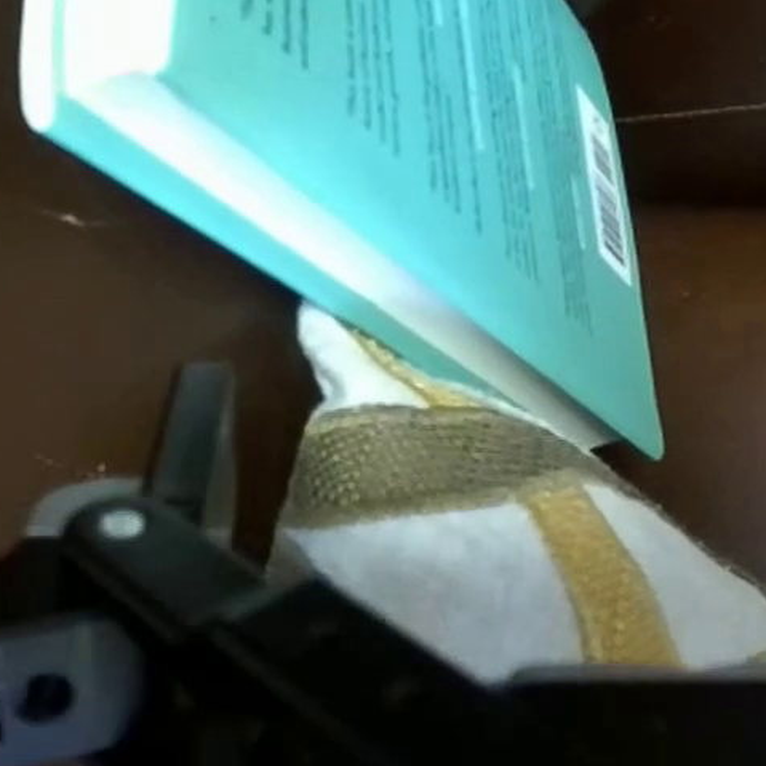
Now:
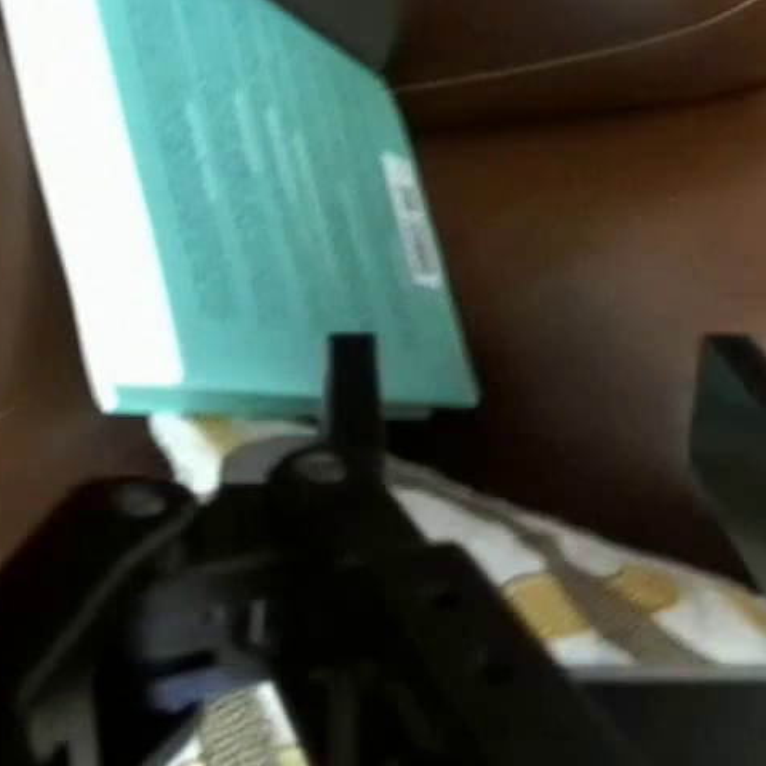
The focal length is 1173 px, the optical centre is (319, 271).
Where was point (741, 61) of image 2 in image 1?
out of view
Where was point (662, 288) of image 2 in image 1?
out of view
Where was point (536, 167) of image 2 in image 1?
out of view
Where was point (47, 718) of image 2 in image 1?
on the gripper
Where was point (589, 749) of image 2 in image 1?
on the gripper
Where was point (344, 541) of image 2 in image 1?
on the gripper
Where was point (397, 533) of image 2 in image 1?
on the gripper
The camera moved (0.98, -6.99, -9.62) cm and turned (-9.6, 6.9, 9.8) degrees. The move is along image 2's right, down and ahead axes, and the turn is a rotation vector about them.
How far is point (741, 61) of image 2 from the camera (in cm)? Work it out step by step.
Match in image 1: out of view, so can't triangulate
Depth ≈ 55.3 cm
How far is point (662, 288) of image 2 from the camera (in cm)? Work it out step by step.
Match in image 1: out of view, so can't triangulate
Depth ≈ 56.8 cm
